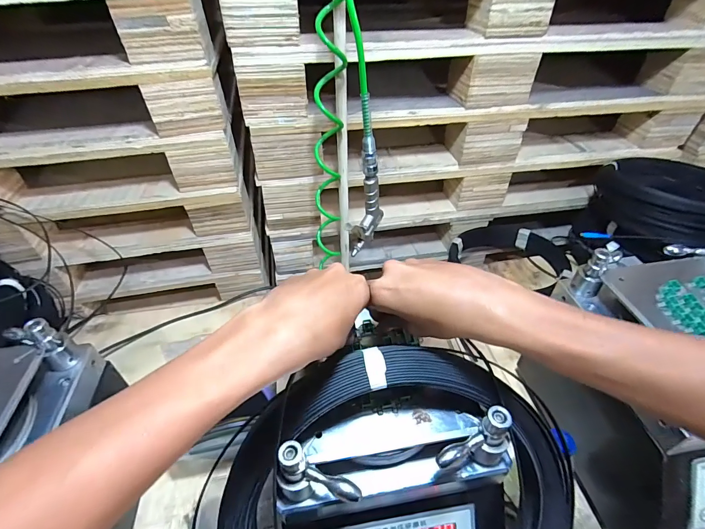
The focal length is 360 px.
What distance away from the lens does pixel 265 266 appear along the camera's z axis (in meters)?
1.036

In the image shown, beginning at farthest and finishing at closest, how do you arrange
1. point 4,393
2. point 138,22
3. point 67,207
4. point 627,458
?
1. point 67,207
2. point 138,22
3. point 627,458
4. point 4,393

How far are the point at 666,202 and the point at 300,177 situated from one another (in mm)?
705

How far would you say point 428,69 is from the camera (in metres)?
0.837

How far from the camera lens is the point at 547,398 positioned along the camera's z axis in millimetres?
580

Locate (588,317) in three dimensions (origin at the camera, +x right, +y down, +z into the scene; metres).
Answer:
(0.168, 0.038, 0.257)

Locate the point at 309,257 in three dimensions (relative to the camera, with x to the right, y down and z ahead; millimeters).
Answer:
(-105, -16, 881)

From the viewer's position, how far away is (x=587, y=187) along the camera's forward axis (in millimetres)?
953

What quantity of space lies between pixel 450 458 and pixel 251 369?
0.194 m

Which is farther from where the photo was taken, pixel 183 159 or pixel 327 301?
pixel 183 159

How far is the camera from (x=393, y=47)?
65.2 centimetres

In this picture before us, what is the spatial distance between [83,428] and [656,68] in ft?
3.693

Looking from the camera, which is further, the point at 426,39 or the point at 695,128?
the point at 695,128

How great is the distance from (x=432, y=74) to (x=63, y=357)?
0.875 meters

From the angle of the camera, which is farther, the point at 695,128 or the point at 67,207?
the point at 695,128

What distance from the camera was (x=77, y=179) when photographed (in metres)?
0.812

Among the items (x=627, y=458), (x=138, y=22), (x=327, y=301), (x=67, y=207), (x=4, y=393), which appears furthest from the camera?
(x=67, y=207)

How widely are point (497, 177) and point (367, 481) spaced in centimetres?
69.0

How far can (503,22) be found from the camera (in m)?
0.632

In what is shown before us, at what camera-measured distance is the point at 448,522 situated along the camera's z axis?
0.354 metres

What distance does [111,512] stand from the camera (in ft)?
0.568

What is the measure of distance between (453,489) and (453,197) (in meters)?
0.669

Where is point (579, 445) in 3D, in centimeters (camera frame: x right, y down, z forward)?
(34.6, 27.6, 54.9)
